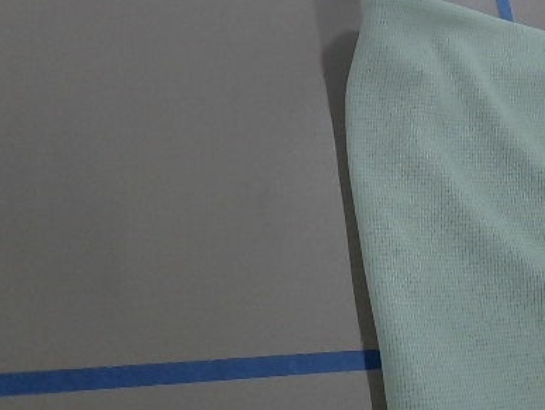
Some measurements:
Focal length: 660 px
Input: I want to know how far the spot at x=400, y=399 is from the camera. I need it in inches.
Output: Around 13.2 in
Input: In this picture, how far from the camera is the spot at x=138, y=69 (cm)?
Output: Around 36.8 cm
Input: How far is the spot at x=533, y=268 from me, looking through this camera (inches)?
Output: Around 14.7 in
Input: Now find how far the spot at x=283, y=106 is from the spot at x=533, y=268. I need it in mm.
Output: Around 172 mm
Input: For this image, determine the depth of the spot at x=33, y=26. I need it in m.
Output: Around 0.365 m
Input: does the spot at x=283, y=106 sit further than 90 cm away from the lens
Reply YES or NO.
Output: NO
